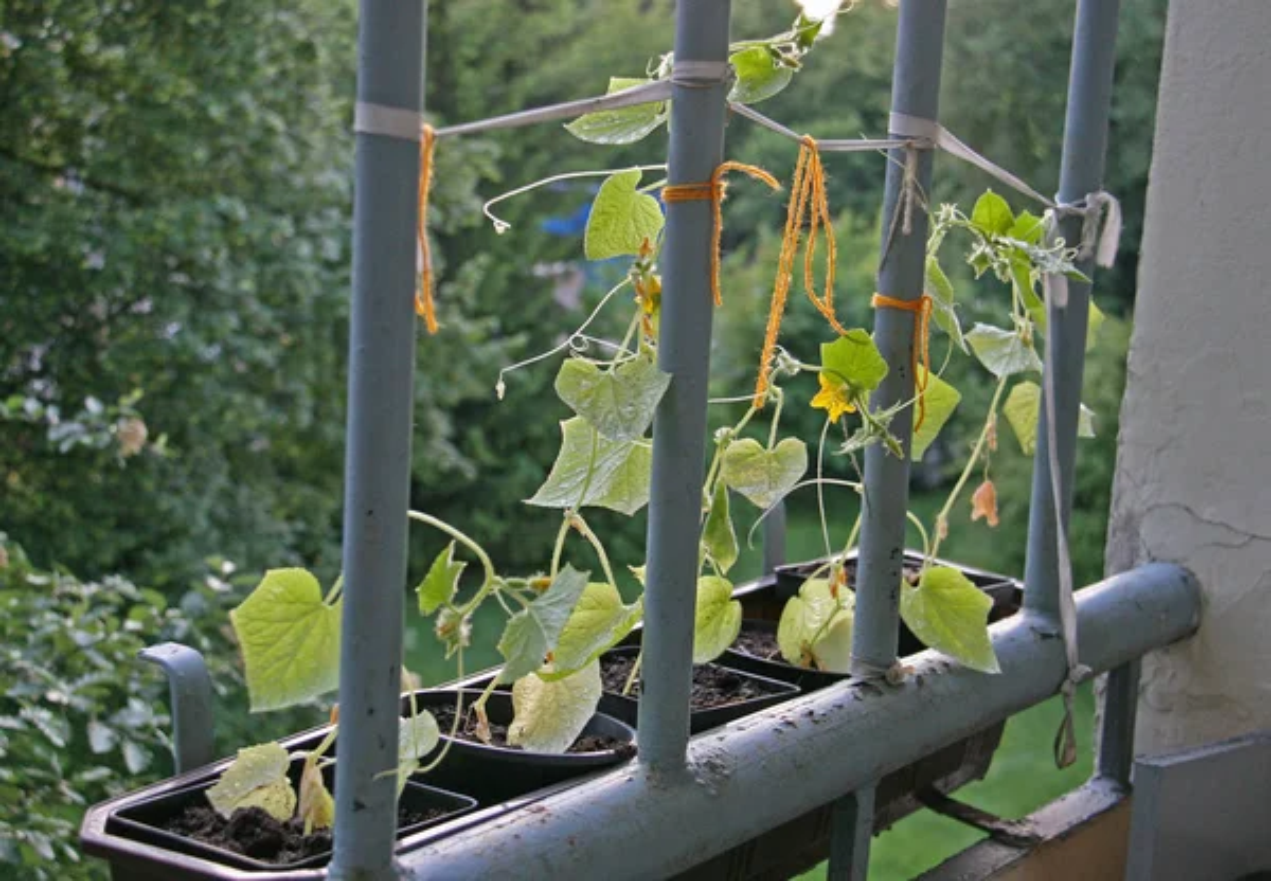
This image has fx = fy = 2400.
Quick check: how far is the plant stem at (967, 471) from the green leaf at (287, 640)? Roughly is fine.
Answer: 2ft or so.
depth check: the orange string tie at (791, 240) beyond the plant stem at (967, 471)? Return a boolean.
Answer: False
Of the two, point (1104, 617) and the gray metal bar at (187, 704), which is closest to the camera?
Answer: Closer: the gray metal bar at (187, 704)
